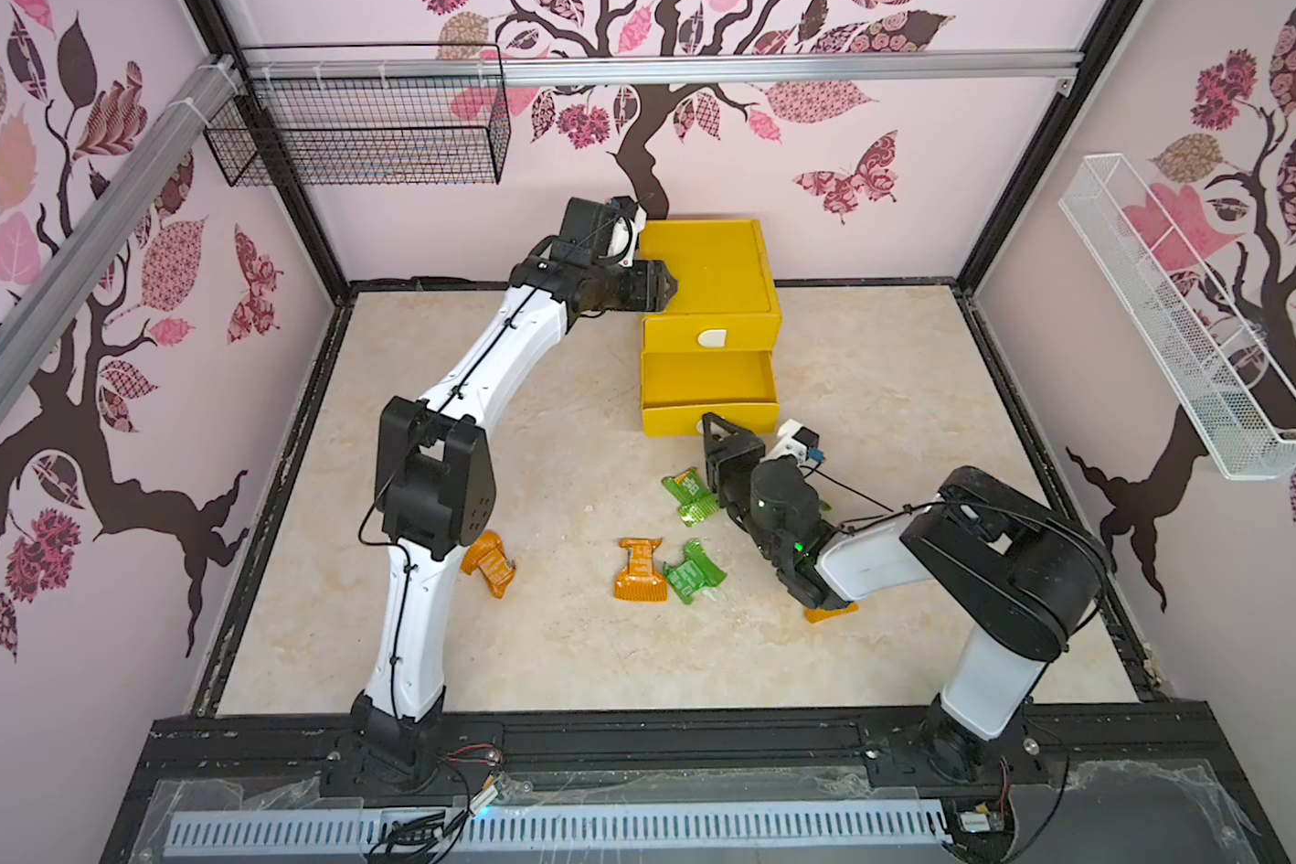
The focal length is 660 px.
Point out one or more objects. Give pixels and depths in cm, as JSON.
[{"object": "white wire shelf basket", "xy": [1145, 277], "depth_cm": 85.8}, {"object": "black wire basket", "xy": [263, 132], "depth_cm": 99.7}]
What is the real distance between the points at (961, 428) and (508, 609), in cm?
73.5
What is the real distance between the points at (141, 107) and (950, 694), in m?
1.076
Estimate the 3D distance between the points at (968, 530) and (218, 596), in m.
0.936
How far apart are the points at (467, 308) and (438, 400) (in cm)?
65.0
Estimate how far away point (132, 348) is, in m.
0.760
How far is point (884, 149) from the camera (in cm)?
108.1
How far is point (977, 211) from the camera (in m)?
1.177
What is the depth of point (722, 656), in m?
0.827
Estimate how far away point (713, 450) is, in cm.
82.7
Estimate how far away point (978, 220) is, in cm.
118.0
